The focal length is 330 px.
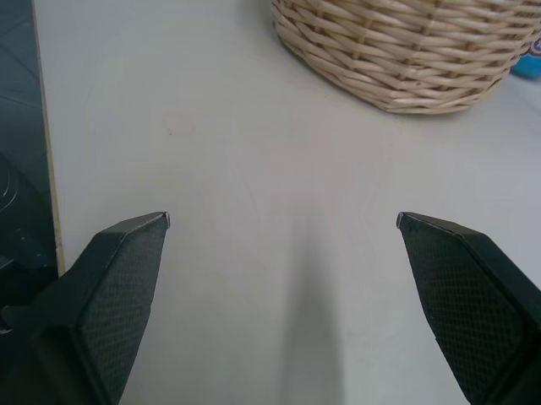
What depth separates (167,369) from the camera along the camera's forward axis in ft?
0.324

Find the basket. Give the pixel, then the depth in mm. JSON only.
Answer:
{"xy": [406, 51], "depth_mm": 201}

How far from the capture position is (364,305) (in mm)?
135

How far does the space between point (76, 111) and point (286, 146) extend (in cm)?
11.2

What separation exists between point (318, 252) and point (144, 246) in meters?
0.085

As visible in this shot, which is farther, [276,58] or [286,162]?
[276,58]

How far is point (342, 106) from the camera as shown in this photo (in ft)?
0.723

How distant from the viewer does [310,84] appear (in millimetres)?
230

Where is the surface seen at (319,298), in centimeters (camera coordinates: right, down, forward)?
(2.1, 3.9, 13.3)

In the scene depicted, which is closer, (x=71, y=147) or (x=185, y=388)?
(x=185, y=388)

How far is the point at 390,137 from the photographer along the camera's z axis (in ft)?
0.688

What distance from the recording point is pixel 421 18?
187 mm

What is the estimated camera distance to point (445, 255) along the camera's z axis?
0.077 meters

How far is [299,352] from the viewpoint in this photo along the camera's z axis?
0.119m

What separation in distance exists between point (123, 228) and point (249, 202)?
8.4 centimetres

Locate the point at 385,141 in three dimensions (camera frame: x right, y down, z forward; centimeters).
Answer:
(7.3, -3.6, 20.6)

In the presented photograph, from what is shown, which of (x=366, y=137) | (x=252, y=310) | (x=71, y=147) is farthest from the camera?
(x=366, y=137)

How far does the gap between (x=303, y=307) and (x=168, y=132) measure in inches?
4.42
